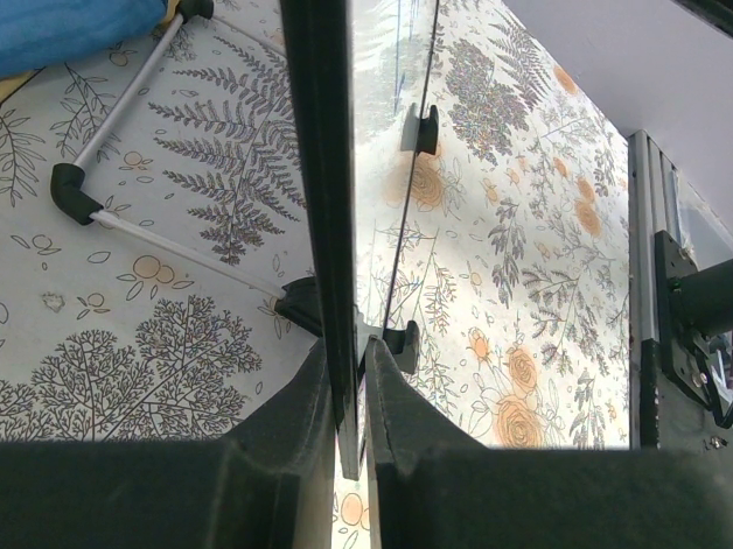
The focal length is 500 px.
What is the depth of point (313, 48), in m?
0.048
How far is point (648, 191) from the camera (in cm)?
59.7
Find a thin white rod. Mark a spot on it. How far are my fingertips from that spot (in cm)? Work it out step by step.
Where the fingertips would meet: at (352, 348), depth ~ 14.9 cm
Thin white rod: at (100, 216), depth ~ 19.6 cm
Forward = object depth - fingertip depth = 19.6 - 14.9 = 4.7 cm
Right of the fingertips ~ -9.9 cm
Down from the fingertips ~ -4.6 cm
Straight-line distance = sqrt(forward**2 + right**2 + down**2) = sqrt(4.7**2 + (-9.9)**2 + (-4.6)**2) = 11.9 cm
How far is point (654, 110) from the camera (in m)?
0.666
